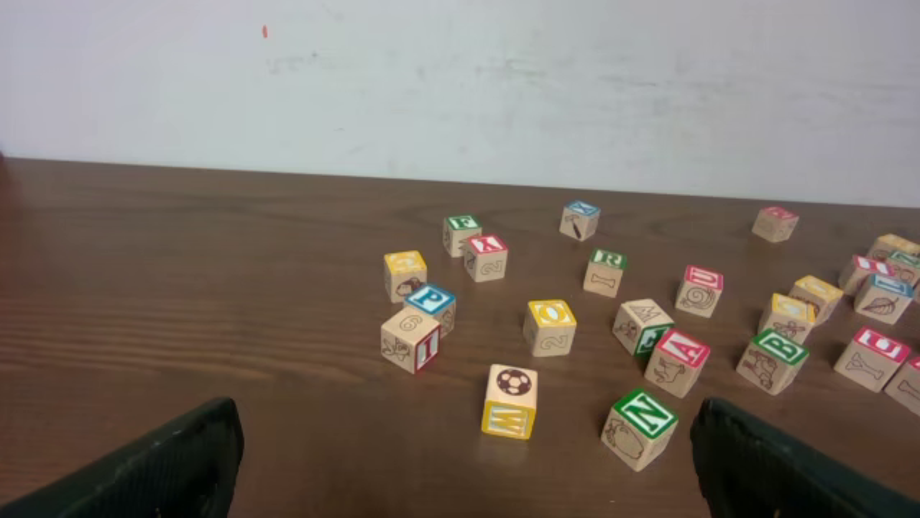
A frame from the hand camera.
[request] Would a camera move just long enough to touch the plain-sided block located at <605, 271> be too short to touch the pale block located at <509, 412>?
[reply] no
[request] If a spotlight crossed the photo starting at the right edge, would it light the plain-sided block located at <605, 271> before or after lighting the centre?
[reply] before
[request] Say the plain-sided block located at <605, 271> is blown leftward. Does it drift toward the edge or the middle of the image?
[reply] the middle
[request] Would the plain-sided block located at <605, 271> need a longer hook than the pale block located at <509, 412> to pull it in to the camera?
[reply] yes
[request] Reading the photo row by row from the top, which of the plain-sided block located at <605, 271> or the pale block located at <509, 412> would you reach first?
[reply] the plain-sided block
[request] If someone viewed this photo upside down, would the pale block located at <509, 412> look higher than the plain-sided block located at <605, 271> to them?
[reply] yes
